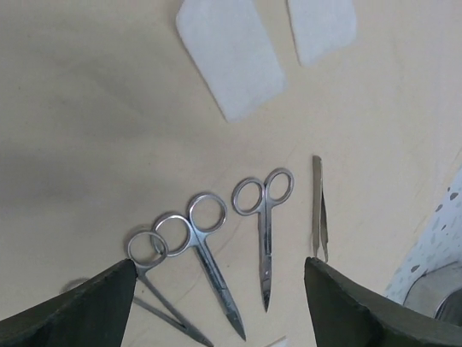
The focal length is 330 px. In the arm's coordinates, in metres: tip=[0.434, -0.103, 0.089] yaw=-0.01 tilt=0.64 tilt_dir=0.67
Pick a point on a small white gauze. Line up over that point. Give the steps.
Small white gauze: pixel (222, 32)
Spot straight below the gripper: (164, 203)
Offset right in the picture: about 0.039 m
Offset up in the picture: about 0.094 m
Picture right, in the arm's axes = (cos(yaw), sin(yaw)) = (cos(-0.01), sin(-0.01)) = (1.000, -0.010)
Picture up, in the arm's axes = (-sin(yaw), cos(yaw)) = (0.010, 1.000)
Move = offset right * picture right + offset up * picture up = 0.039 * (1.000, -0.010) + 0.094 * (0.010, 1.000) = (0.040, 0.094) m
Goal = tip + move = (0.434, -0.103) + (0.040, 0.094) = (0.474, -0.009) m
Distance to move = sqrt(0.040^2 + 0.094^2) = 0.102 m
Lined up before the move (within 0.02 m)? 0.102 >= 0.02, so no
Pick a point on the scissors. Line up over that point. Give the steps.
Scissors: pixel (266, 202)
Spot straight below the gripper: (164, 203)
Offset right in the picture: about 0.076 m
Offset up in the picture: about -0.017 m
Picture right, in the arm's axes = (cos(yaw), sin(yaw)) = (cos(-0.01), sin(-0.01)) = (1.000, -0.010)
Picture up, in the arm's axes = (-sin(yaw), cos(yaw)) = (0.010, 1.000)
Move = offset right * picture right + offset up * picture up = 0.076 * (1.000, -0.010) + (-0.017) * (0.010, 1.000) = (0.076, -0.018) m
Goal = tip + move = (0.434, -0.103) + (0.076, -0.018) = (0.510, -0.121) m
Distance to move = sqrt(0.076^2 + (-0.018)^2) = 0.078 m
Lined up before the move (within 0.02 m)? 0.078 >= 0.02, so no
